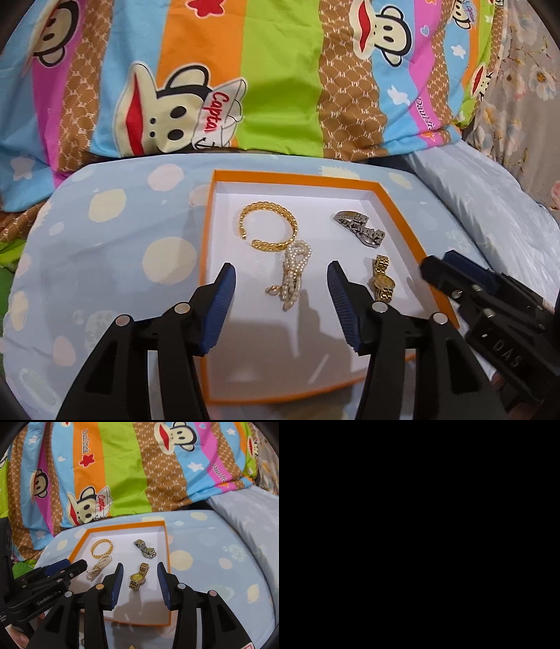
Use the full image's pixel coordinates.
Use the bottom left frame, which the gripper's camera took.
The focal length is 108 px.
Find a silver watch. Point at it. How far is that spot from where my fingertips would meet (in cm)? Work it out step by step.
Where the fingertips would meet: at (141, 569), depth: about 12.9 cm
Silver watch: at (145, 548), depth: about 21.4 cm
Ahead = object depth - fingertip depth = 21.4 - 12.9 = 8.5 cm
Right of the fingertips: about 1.0 cm
Down from the fingertips: about -1.9 cm
Total distance = sqrt(ahead^2 + right^2 + down^2) = sqrt(8.5^2 + 1.0^2 + (-1.9)^2) = 8.8 cm
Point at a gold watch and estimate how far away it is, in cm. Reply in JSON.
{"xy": [139, 576], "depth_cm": 16.8}
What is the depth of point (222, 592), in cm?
11.8
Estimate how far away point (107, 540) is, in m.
0.256
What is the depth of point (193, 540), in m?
0.214
